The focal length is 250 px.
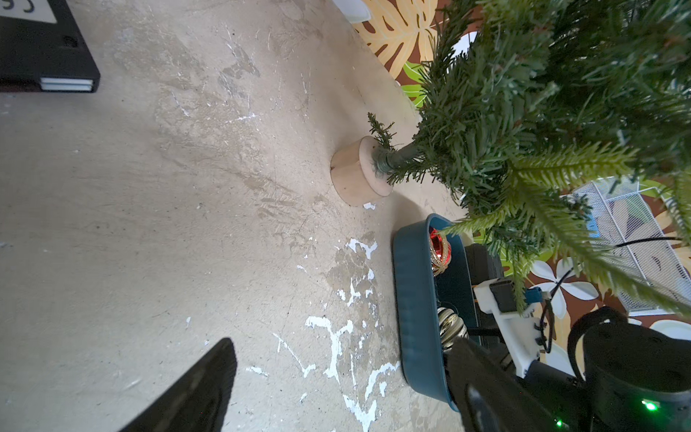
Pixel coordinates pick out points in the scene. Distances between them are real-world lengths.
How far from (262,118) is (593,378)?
0.35m

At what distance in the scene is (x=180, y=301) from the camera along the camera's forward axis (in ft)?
0.56

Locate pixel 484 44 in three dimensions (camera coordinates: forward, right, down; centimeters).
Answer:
(15.4, 8.7, -10.1)

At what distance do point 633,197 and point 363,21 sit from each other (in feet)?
2.47

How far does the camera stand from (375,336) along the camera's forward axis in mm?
317

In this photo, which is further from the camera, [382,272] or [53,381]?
[382,272]

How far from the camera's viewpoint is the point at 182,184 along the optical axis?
0.18m

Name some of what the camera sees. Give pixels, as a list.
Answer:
- black box (38, 53)

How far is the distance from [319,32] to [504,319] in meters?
0.44

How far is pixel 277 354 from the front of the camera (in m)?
0.21

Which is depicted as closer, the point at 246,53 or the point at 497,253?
the point at 497,253

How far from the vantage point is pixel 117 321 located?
144 mm

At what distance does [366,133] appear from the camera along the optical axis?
40.7cm

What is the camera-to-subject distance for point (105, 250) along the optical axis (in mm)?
146

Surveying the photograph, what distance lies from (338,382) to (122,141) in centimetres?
27.0

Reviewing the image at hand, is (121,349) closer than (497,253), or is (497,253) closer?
(121,349)

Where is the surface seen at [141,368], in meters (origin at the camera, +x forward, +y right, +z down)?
(0.148, -0.123, 0.086)

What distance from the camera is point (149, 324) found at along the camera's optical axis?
154 millimetres
